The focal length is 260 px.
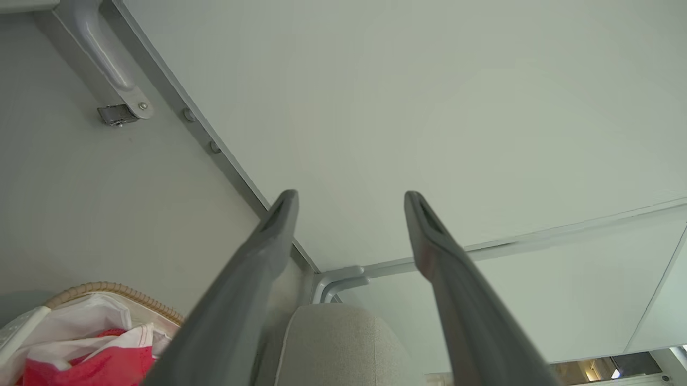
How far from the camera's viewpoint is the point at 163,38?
516mm

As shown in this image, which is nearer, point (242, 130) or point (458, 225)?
point (242, 130)

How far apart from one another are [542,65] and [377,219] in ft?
1.71

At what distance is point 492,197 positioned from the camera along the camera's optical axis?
689 mm

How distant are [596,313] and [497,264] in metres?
0.55

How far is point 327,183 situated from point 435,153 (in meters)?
0.28

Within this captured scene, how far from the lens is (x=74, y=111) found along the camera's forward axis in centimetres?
43.1

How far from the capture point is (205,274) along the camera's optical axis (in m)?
0.59

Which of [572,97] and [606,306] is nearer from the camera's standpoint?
[572,97]

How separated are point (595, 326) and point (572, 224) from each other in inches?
26.19

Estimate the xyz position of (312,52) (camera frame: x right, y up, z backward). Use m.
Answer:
(-0.063, 0.257, -0.514)

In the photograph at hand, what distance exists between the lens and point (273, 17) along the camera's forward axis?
482 millimetres

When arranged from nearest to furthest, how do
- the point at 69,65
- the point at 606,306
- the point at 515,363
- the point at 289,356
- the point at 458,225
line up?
the point at 515,363
the point at 69,65
the point at 289,356
the point at 458,225
the point at 606,306

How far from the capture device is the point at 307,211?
77.4 centimetres

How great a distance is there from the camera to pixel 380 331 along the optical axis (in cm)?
61.7

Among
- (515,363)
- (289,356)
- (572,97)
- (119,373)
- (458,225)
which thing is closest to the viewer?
(515,363)

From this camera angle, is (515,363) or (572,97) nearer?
(515,363)

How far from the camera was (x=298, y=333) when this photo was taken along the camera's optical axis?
0.61 metres

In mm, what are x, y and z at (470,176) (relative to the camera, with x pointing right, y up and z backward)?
(317, 15, -656)

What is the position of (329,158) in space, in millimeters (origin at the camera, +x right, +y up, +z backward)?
(-37, 61, -660)

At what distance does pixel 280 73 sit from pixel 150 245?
0.43 m

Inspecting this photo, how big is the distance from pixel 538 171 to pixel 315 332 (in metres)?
0.66

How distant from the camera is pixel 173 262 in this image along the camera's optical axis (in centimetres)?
53.0
